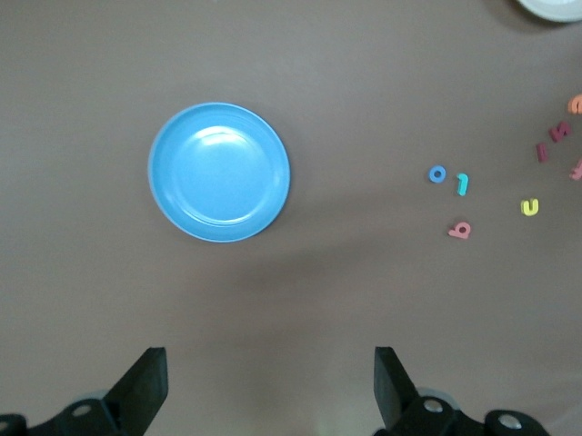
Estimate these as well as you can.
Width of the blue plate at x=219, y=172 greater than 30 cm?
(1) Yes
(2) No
(2)

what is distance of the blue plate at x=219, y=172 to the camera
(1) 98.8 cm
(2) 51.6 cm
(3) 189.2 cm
(2)

